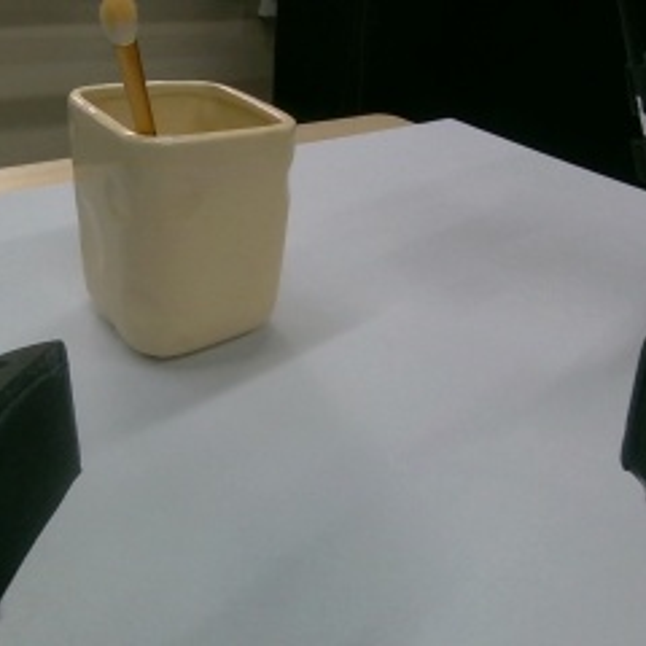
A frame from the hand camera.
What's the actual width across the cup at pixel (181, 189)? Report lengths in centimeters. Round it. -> 10 cm
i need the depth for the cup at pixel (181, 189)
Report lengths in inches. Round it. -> 9 in
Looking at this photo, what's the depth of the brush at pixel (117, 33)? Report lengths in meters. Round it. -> 0.19 m
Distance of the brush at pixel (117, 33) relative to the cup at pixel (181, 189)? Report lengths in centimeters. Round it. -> 6 cm
